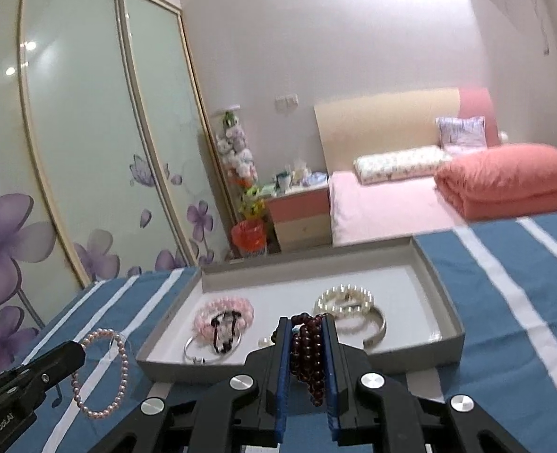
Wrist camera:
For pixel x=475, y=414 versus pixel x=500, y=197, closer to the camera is pixel x=475, y=414.
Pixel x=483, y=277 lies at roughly 0.29 m from the camera.
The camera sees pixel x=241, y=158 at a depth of 2.18 m.
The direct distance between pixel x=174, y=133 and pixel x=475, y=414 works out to 2.05 m.
